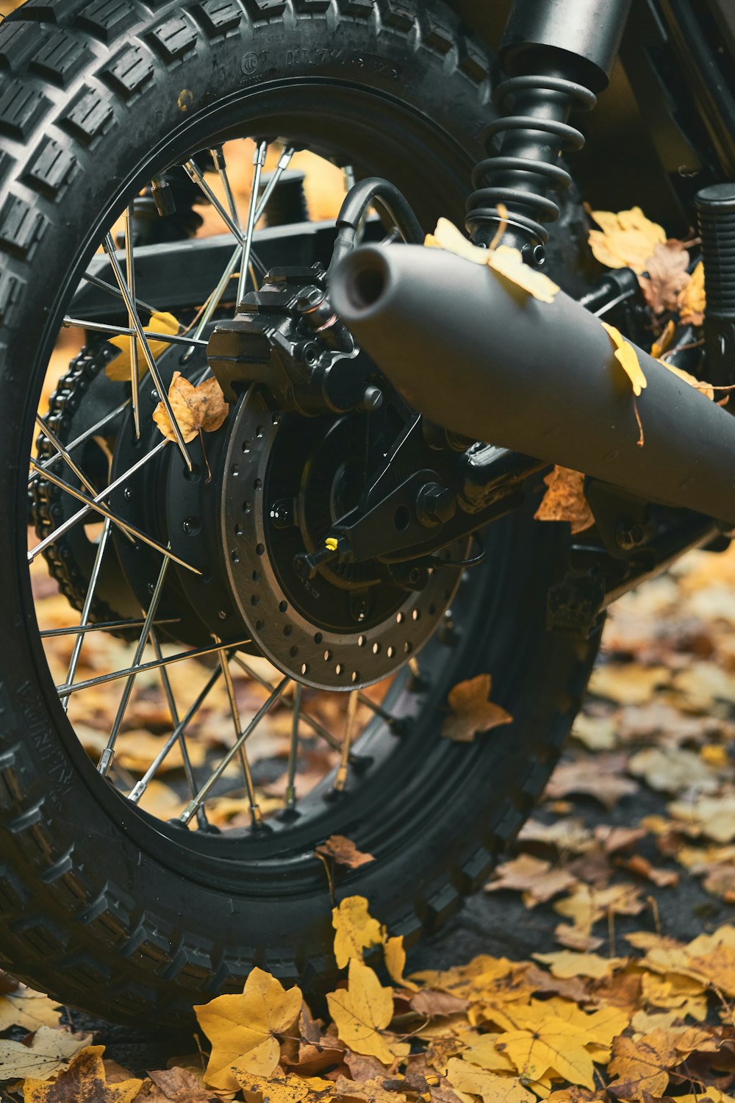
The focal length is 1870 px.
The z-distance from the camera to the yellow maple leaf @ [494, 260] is 952mm.
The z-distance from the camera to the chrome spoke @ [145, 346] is 1133mm.
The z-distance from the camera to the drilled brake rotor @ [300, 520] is 1146mm.
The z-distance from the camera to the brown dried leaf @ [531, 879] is 1491mm.
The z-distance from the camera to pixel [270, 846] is 1261mm.
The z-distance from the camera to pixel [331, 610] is 1183mm.
